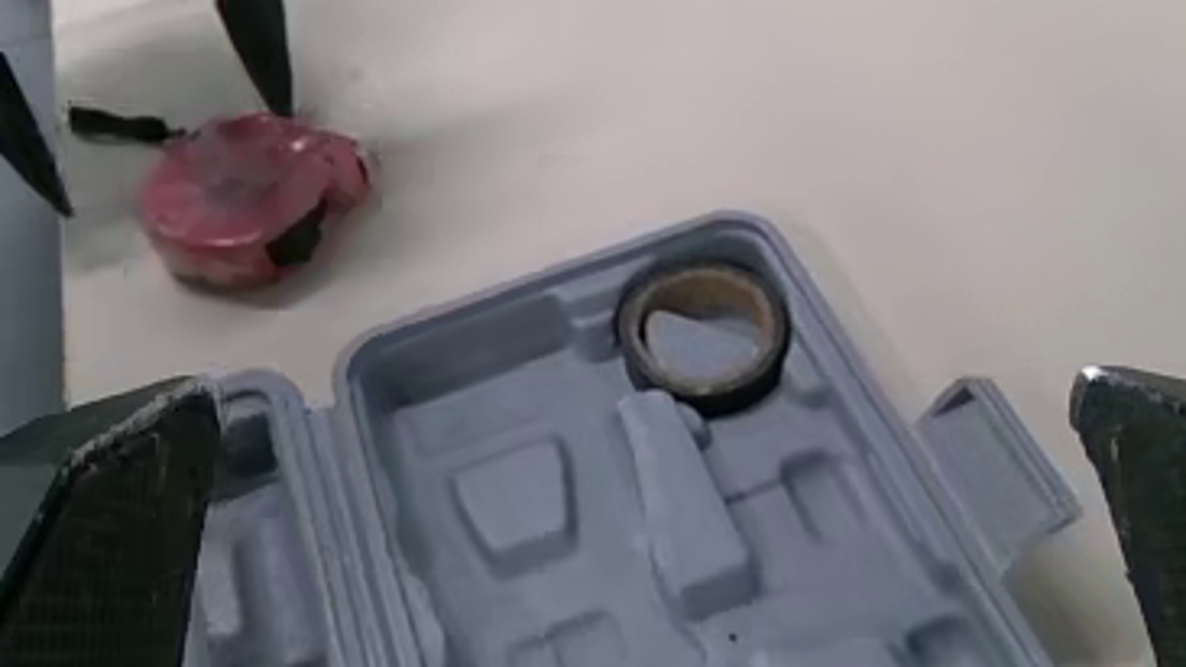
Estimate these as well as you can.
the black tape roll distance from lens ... 333mm
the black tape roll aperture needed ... 42mm
